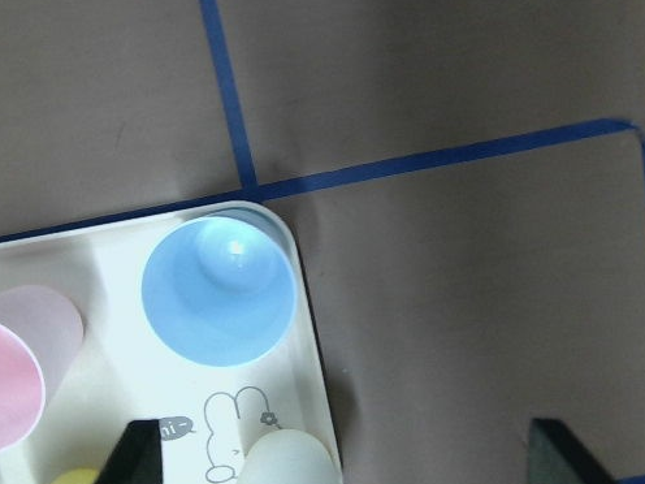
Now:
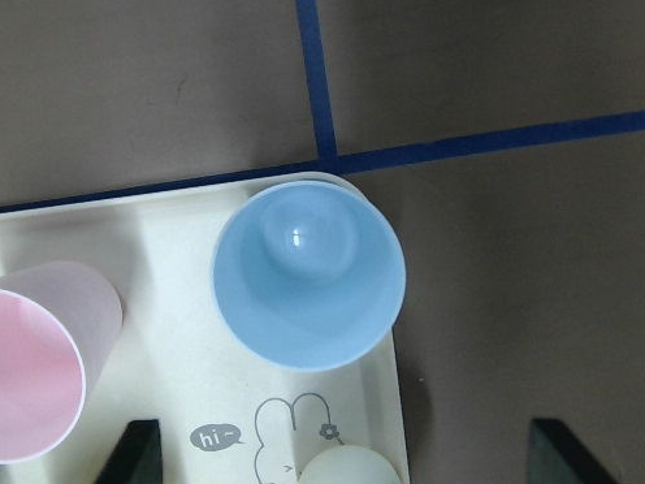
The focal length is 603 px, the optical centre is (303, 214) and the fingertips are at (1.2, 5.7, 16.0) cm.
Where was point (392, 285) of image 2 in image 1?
[291, 298]
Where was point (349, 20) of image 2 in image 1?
[258, 72]
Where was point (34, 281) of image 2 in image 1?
[5, 304]
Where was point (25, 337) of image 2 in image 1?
out of view
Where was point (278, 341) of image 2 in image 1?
[206, 345]
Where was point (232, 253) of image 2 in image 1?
[162, 275]
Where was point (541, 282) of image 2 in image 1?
[440, 285]
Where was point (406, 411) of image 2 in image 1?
[333, 399]
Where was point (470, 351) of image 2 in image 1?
[384, 345]
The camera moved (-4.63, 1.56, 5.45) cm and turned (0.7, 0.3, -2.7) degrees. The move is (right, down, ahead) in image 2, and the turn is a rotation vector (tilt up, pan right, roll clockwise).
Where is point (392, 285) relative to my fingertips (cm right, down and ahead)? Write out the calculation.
Match in image 1: (291, 298)
Lens distortion: small
With the camera's turn undone = (291, 298) rotated by (-0.7, -0.3, 2.7) degrees = (284, 305)
Parallax in x = 284 - 392 = -108 px
Pixels from centre = 284 - 303 = -19 px
Depth = (focal length * move right - pixels from centre * move ahead) / parallax = (603 * (-4.63) - (-19) * 5.45) / (-108) = (-2791.89 - (-103.55)) / (-108) = -2688.34 / (-108) = 24.9 cm
Right of the camera = (x - centre x) * depth / focal length = (392 - 303) * 24.9 / 603 = 3.7 cm
Down from the camera = (y - centre y) * depth / focal length = (285 - 214) * 24.9 / 603 = 2.9 cm
From the fingertips = (right, down, depth) - fingertips = (3.7, 2.9, 24.9) - (1.2, 5.7, 16.0) = (2.5, -2.8, 8.9) cm
Would closing now pinch that exact spot? no
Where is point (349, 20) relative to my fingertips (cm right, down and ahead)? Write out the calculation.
Match in image 1: (258, 72)
Lens distortion: small
With the camera's turn undone = (258, 72) rotated by (-0.7, -0.3, 2.7) degrees = (262, 78)
Parallax in x = 262 - 349 = -87 px
Pixels from centre = 262 - 303 = -41 px
Depth = (focal length * move right - pixels from centre * move ahead) / parallax = (603 * (-4.63) - (-41) * 5.45) / (-87) = (-2791.89 - (-223.45)) / (-87) = -2568.44 / (-87) = 29.5 cm
Right of the camera = (x - centre x) * depth / focal length = (349 - 303) * 29.5 / 603 = 2.3 cm
Down from the camera = (y - centre y) * depth / focal length = (20 - 214) * 29.5 / 603 = -9.5 cm
From the fingertips = (right, down, depth) - fingertips = (2.3, -9.5, 29.5) - (1.2, 5.7, 16.0) = (1.1, -15.2, 13.5) cm
Would closing now pinch that exact spot? no
